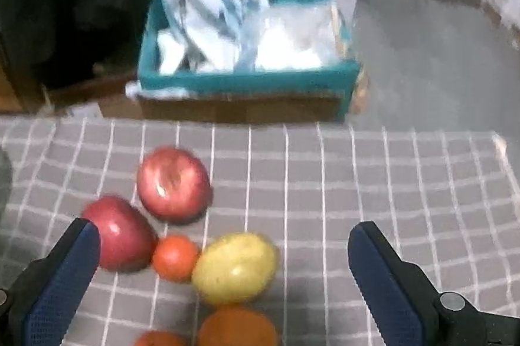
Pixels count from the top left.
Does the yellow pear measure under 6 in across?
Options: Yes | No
Yes
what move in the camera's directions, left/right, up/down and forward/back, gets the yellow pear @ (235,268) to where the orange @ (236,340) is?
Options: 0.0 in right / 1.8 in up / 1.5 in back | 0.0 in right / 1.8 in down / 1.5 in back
0.0 in right / 1.8 in down / 1.5 in back
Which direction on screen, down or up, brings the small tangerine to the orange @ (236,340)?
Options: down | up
down
